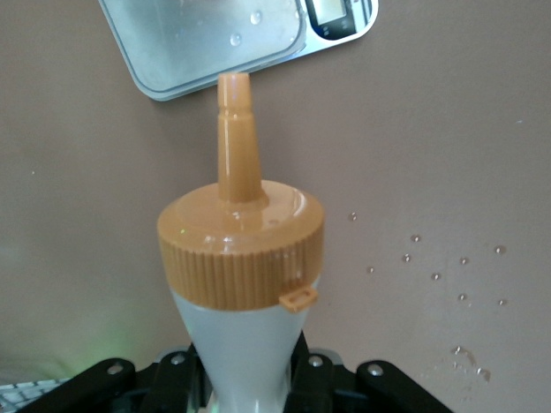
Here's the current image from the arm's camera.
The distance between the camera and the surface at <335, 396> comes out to 4.1 inches.
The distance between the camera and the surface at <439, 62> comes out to 11.2 inches.
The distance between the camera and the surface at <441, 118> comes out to 11.9 inches.
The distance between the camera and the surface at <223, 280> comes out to 3.6 inches.
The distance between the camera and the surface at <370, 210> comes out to 13.6 inches.
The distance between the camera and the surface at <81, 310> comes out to 17.6 inches.
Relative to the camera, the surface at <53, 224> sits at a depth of 15.5 inches.
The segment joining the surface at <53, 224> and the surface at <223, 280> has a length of 15.2 inches.
